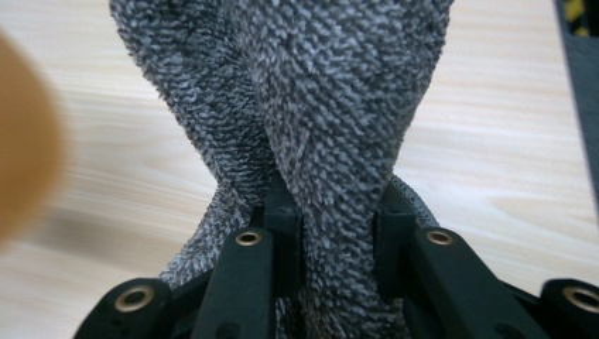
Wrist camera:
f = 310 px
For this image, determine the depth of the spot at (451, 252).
It's about 6.6 cm away.
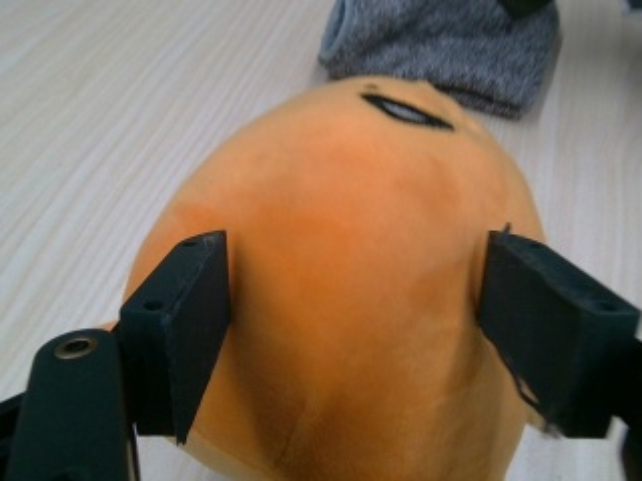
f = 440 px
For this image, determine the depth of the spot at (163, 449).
It's about 17.1 cm away.
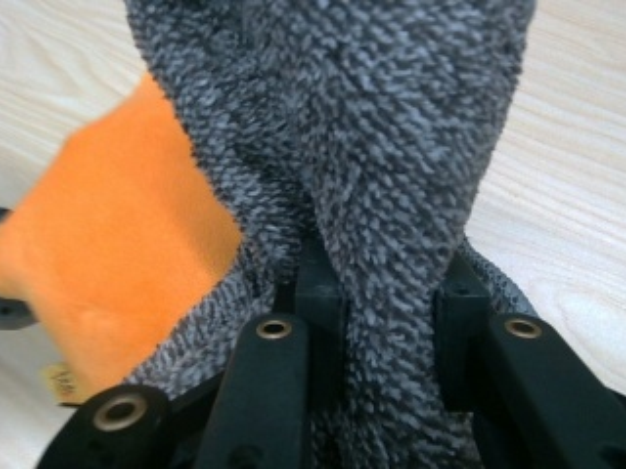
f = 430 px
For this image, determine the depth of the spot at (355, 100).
It's about 7.0 cm away.
